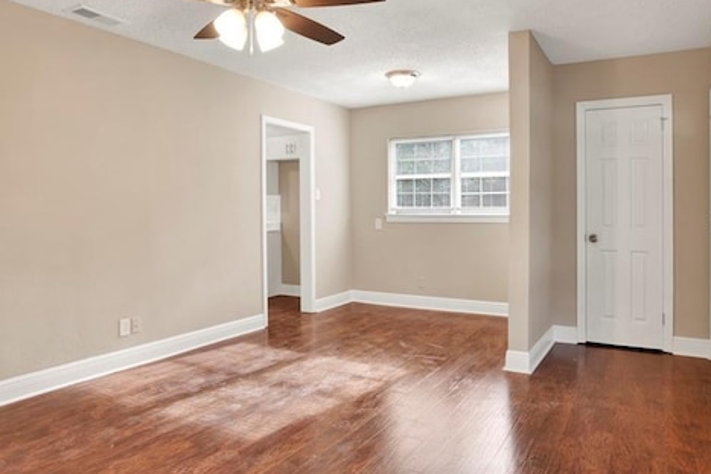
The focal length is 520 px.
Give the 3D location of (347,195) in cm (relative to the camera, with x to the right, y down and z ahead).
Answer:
(-10, -57, 712)

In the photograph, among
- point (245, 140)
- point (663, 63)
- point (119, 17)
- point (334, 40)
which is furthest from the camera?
point (245, 140)

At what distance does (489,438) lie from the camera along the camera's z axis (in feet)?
9.63

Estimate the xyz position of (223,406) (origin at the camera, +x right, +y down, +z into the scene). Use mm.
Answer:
(-859, 1094, 3446)

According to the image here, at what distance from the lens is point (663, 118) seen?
4.51 meters

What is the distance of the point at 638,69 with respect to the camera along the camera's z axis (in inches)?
180

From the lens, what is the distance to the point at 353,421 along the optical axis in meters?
3.18

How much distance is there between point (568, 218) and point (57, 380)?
14.6ft

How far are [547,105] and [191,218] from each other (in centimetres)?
339

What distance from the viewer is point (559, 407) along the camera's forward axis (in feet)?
11.0

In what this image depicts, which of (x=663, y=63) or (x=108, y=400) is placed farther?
(x=663, y=63)

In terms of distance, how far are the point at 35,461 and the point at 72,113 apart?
236cm

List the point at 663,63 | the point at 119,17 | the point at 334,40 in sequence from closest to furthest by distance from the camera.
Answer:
the point at 334,40 < the point at 119,17 < the point at 663,63

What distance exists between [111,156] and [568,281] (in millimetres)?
4147

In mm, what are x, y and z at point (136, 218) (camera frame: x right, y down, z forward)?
(-1787, -153, 4288)

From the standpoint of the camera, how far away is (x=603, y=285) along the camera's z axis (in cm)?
483

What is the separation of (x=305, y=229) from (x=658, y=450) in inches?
176

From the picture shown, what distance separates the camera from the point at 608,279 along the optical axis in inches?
189

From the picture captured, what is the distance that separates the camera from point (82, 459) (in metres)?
2.75

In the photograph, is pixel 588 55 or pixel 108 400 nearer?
pixel 108 400

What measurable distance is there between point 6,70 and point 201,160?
1.71 metres

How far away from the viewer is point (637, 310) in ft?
15.4

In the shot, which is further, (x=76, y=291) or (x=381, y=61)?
(x=381, y=61)
